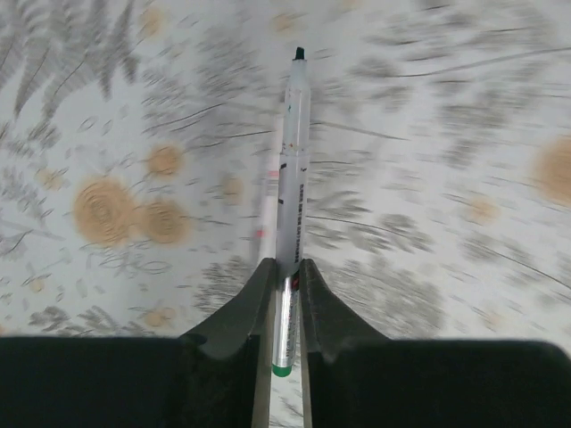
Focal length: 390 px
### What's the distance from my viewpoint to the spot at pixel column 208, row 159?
roughly 23.5 centimetres

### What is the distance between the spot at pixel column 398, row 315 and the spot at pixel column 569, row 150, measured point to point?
roughly 13.2 centimetres

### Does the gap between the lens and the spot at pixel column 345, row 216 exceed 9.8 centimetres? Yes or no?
yes

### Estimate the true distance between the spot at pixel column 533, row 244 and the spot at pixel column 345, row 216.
roughly 10.7 centimetres

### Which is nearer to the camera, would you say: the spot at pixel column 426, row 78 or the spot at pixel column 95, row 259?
the spot at pixel column 426, row 78

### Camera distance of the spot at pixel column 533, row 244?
roughly 21.3 centimetres

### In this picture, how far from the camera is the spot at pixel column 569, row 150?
roughly 20.2 centimetres

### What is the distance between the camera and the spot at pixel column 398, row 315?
roughly 23.2 centimetres

